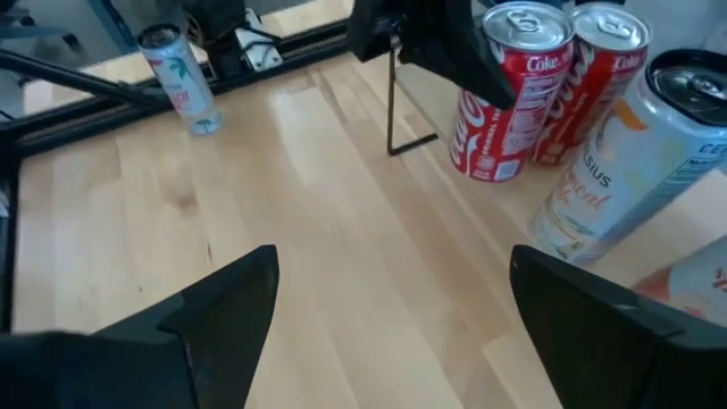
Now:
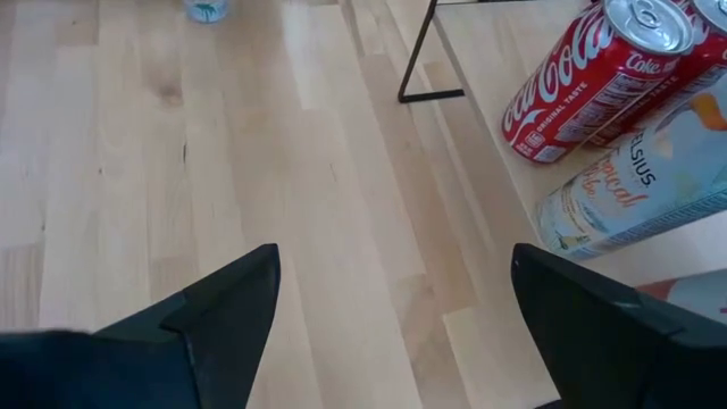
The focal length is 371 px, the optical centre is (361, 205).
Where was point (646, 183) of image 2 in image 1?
[605, 185]
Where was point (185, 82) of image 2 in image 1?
[198, 189]
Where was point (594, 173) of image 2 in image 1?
[564, 185]
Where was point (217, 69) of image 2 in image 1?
[223, 171]
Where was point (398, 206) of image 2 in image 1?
[411, 252]
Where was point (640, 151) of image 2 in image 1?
[590, 158]
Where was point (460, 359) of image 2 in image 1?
[510, 389]
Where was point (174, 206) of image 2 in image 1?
hidden
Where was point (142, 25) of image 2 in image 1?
[154, 151]
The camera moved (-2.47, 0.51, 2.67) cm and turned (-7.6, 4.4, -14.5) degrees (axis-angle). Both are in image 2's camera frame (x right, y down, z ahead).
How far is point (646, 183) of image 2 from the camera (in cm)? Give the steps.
Match in image 1: (605, 185)
Lens distortion: small
With the camera's turn undone = (605, 185) rotated by (7.6, -4.4, 14.5) degrees = (571, 194)
Shift in x = 571 − 646 = -75 px
Pixels from centre = 571 − 361 = 210 px
Depth = (focal length × move right − pixels from centre × move ahead) / shift = (371 × (-2.47) − 210 × 2.67) / (-75) = (-916.37 − 560.7) / (-75) = -1477.07 / (-75) = 19.7 cm
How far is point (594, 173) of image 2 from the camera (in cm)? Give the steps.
Match in image 1: (564, 185)
Lens distortion: small
With the camera's turn undone = (564, 185) rotated by (7.6, -4.4, 14.5) degrees = (535, 184)
Shift in x = 535 − 594 = -59 px
Pixels from centre = 535 − 361 = 174 px
Depth = (focal length × move right − pixels from centre × move ahead) / shift = (371 × (-2.47) − 174 × 2.67) / (-59) = (-916.37 − 464.58) / (-59) = -1380.95 / (-59) = 23.4 cm
